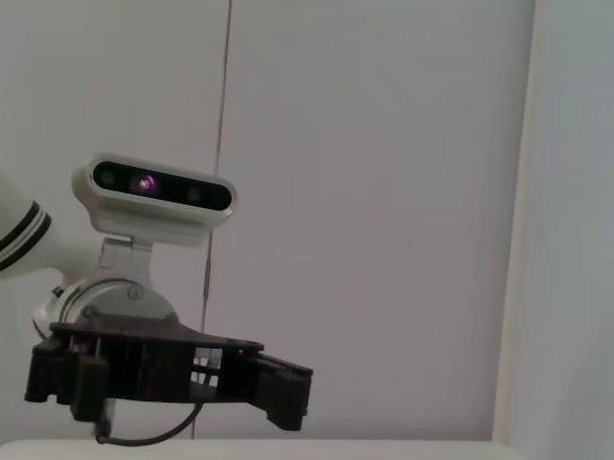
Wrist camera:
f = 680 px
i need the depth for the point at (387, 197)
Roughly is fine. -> Approximately 79 centimeters
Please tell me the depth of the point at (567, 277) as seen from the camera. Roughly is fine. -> Approximately 74 centimeters
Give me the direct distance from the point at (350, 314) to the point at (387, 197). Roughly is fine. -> Approximately 14 centimeters
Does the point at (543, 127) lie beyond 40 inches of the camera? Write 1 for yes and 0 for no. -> 0
